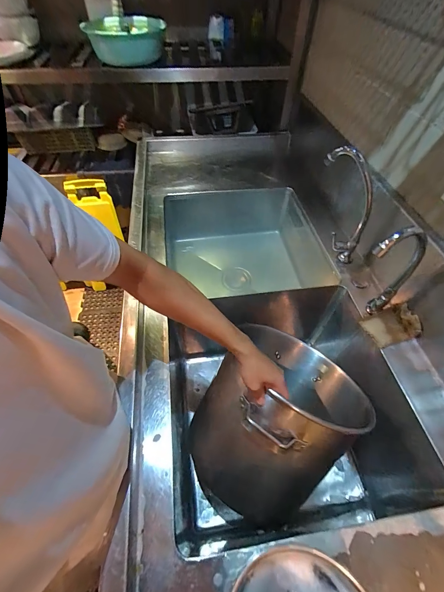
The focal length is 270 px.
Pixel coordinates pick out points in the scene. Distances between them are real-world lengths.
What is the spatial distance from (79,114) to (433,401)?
74.32 inches

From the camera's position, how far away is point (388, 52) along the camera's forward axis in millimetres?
733

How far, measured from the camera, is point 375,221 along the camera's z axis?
2.531ft

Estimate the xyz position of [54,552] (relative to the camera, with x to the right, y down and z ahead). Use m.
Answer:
(-0.161, 0.247, 0.261)

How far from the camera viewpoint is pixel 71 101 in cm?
139.6

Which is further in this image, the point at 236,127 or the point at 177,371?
the point at 236,127

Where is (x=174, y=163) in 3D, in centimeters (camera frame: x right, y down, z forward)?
(-21.3, -60.0, 123.4)

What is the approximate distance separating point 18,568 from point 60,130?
1.870 m

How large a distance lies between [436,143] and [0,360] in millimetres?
869

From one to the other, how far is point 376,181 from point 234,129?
40.06 inches

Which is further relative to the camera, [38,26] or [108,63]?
[38,26]

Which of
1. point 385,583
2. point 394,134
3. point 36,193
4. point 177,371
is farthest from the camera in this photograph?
point 177,371

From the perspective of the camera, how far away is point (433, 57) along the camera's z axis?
23.33 inches

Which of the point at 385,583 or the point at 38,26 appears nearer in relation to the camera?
the point at 385,583

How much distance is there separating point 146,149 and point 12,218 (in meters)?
1.145

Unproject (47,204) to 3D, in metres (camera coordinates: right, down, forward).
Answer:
(-0.168, -0.088, 0.262)

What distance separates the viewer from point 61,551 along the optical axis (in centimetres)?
27.2

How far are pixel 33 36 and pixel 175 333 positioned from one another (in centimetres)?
155.7

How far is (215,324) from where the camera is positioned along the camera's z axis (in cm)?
47.6

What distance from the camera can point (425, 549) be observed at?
44.8 centimetres

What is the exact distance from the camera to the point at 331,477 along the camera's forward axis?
0.806 m

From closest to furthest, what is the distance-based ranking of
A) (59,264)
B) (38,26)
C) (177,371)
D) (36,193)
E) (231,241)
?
(36,193)
(59,264)
(177,371)
(231,241)
(38,26)

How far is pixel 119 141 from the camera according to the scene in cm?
157.4
